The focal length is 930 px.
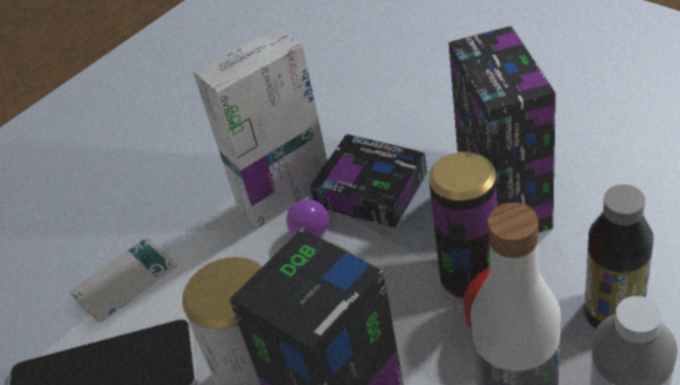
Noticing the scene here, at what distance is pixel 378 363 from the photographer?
0.650m

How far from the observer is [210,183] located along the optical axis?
0.956 metres

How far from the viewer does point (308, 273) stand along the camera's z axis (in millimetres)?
610

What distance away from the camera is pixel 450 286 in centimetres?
79.8

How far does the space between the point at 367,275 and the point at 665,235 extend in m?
0.353

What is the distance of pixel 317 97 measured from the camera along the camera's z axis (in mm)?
1027

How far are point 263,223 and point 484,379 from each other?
0.325 metres

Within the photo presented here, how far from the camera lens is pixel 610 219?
67.9cm

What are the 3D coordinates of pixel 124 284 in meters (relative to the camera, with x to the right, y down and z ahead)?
(-0.198, 0.084, 0.878)

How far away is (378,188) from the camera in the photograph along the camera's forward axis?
87.3 cm

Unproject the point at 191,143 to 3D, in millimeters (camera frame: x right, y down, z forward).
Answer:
(-158, -52, 1004)

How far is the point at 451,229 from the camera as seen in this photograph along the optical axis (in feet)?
2.427

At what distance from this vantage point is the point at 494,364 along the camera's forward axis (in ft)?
2.040

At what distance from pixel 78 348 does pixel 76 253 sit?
0.122 metres

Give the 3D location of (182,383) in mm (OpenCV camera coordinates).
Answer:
(-128, 156, 782)
